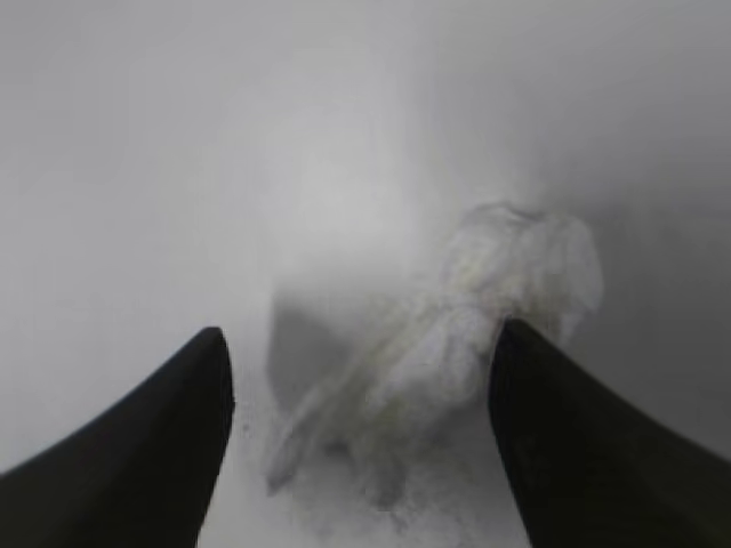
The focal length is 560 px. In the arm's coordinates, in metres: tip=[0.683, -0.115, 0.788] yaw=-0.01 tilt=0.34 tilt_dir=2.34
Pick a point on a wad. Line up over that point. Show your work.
Wad: at (457, 341)
Spot straight below the gripper: (368, 360)
Offset right in the picture ≈ 0.020 m
Offset up in the picture ≈ 0.007 m
Picture right, in the arm's axes = (cos(yaw), sin(yaw)) = (cos(-0.01), sin(-0.01)) = (1.000, -0.010)
Picture up, in the arm's axes = (-sin(yaw), cos(yaw)) = (0.010, 1.000)
Move = offset right × picture right + offset up × picture up = 0.020 × (1.000, -0.010) + 0.007 × (0.010, 1.000) = (0.020, 0.007) m
Target = tip + move = (0.683, -0.115) + (0.020, 0.007) = (0.703, -0.108) m
Distance to move = √(0.020² + 0.007²) = 0.021 m
Lined up before moving (within 0.02 m)? 0.021 ≥ 0.02, so no
